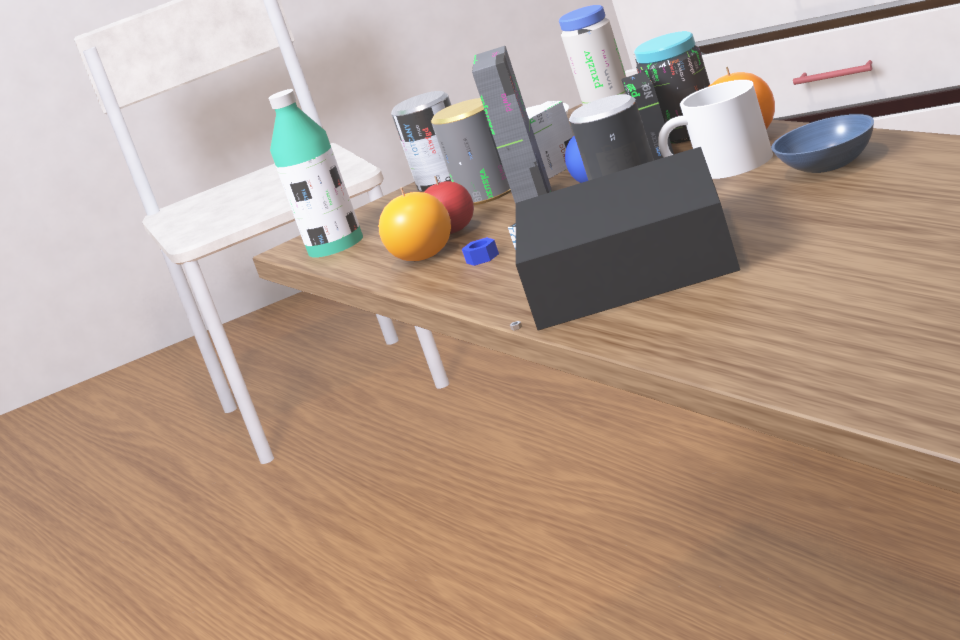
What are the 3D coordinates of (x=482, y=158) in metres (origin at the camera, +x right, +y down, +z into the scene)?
(0.003, -0.189, 2.314)

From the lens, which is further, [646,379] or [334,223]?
[334,223]

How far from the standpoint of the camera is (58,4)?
14.995 ft

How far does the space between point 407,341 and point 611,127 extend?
2.223 meters

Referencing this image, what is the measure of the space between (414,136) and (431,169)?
0.151 ft

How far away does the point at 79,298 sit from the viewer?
4.735 metres

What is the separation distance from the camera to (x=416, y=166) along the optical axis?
8.023ft

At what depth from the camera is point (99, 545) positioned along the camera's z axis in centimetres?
374.7

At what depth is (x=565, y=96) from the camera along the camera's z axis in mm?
5000

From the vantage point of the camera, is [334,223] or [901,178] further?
[334,223]

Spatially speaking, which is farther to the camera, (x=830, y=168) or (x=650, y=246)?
(x=830, y=168)

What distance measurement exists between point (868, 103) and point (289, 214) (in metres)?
1.097

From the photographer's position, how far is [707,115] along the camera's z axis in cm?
210.3

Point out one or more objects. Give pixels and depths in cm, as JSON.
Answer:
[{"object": "can", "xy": [610, 135], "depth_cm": 209.8}, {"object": "mug", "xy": [724, 128], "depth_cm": 210.4}]

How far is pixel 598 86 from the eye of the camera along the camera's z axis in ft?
8.067

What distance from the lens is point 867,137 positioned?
2.012m

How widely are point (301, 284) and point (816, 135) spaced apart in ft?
2.080

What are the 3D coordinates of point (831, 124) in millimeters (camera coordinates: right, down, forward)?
(370, -206, 2086)
